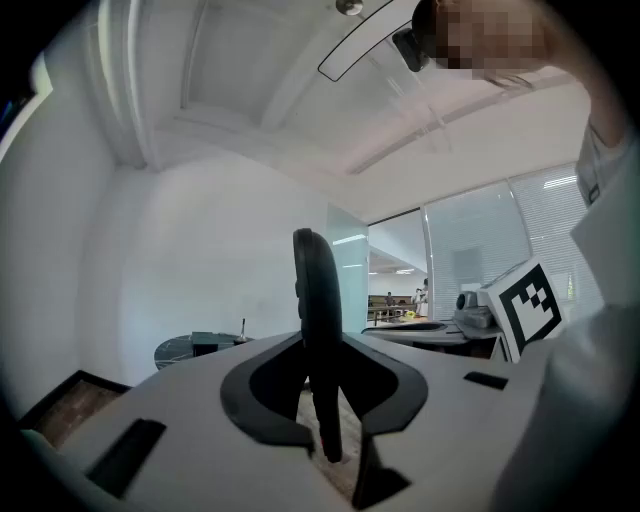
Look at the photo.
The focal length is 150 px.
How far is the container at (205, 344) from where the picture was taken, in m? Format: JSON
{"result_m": 0.70}
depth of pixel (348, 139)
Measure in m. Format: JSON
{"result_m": 2.02}
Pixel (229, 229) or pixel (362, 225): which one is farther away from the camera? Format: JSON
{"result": "pixel (362, 225)"}
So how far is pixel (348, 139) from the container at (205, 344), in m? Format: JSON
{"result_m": 2.96}
